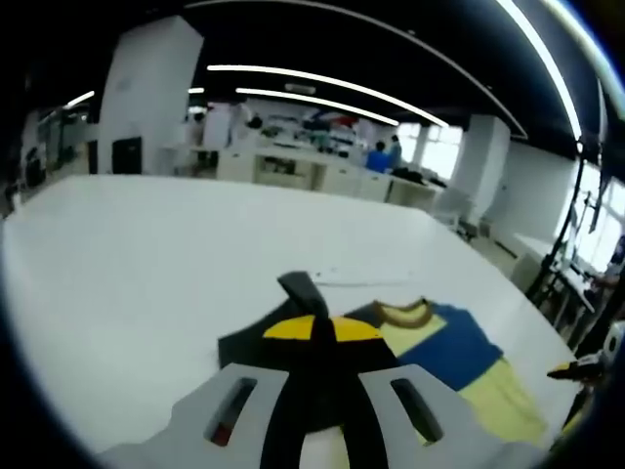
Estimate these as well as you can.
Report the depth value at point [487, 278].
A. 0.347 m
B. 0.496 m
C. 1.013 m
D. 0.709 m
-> B.
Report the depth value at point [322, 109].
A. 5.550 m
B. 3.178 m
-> A.
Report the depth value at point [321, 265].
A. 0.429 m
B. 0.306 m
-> A.
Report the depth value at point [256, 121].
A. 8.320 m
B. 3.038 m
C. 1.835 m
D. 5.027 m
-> D.
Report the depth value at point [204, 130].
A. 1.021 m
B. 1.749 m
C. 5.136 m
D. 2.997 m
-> B.
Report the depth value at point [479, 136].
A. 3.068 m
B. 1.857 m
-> A.
